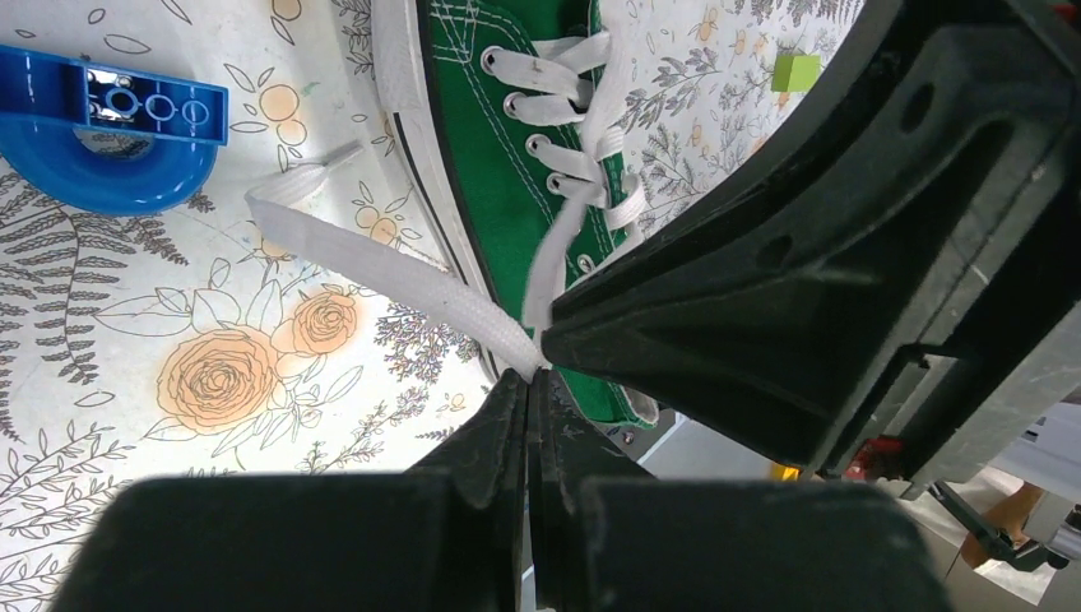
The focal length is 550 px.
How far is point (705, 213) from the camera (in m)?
0.137
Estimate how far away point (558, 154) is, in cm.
20.1
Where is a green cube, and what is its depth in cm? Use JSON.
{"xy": [797, 69], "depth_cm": 41.0}
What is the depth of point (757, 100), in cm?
40.9
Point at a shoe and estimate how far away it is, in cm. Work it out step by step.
Location: (497, 98)
Opposite edges: (410, 170), (621, 149)
Size in pixels = √((621 − 410)² + (170 − 149)²) = 212 px
Physical size ≈ 8.1 cm
Depth = focal length × physical size ÷ size in pixels = 550 × 8.1 ÷ 212 = 21.0 cm
